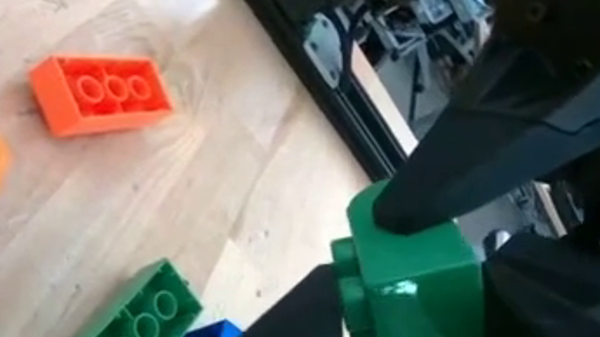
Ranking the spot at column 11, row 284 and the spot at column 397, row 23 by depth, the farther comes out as the spot at column 397, row 23.
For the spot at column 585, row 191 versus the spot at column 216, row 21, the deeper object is the spot at column 216, row 21.
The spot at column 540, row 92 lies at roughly 12.7cm from the camera.
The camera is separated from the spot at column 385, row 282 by 9.0cm.
